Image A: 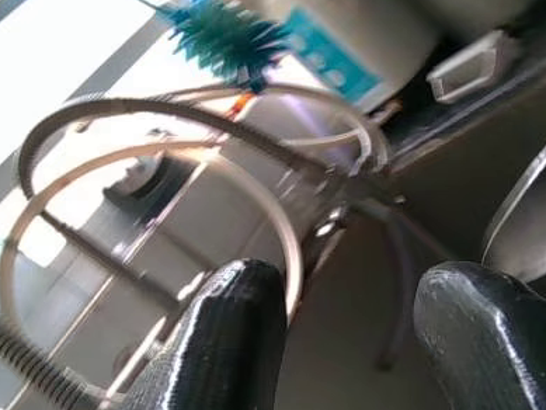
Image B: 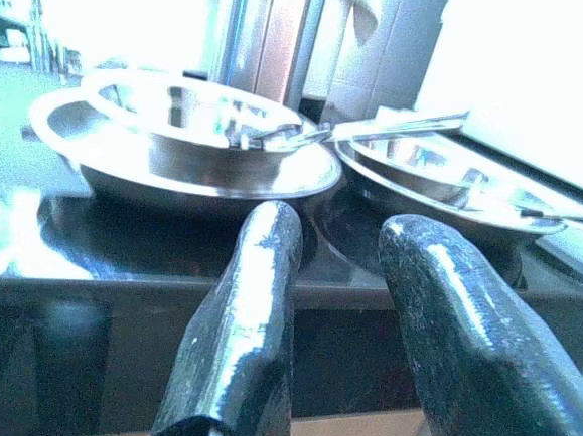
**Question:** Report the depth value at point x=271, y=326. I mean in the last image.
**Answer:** Around 2.3 in

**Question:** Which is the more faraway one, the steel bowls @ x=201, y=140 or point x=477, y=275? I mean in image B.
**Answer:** The steel bowls @ x=201, y=140

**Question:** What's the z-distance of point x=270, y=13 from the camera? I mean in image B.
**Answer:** Around 16.4 in

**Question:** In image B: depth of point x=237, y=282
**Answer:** Around 2.5 in

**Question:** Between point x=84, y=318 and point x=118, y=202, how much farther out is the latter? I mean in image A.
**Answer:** Around 3.8 in

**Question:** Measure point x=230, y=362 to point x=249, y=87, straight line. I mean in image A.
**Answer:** Around 14.5 in

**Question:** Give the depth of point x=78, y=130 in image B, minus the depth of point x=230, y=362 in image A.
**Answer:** 6.9 in

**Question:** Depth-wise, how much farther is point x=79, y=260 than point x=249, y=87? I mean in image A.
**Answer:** Around 2.7 in

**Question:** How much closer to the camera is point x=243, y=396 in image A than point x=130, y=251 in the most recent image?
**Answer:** 4.8 in

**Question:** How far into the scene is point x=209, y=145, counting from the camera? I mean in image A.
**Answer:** Around 19.2 in

